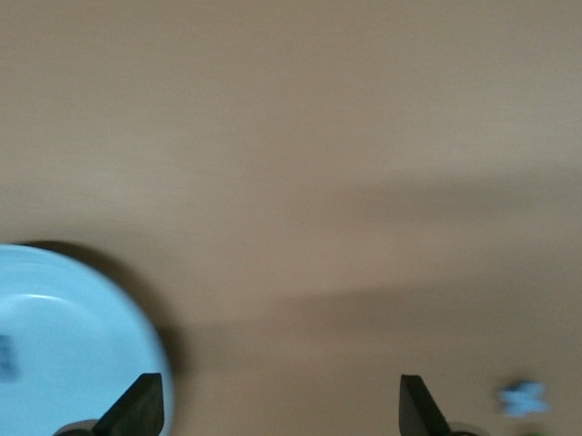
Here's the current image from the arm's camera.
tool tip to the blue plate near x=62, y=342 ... 0.20 metres.
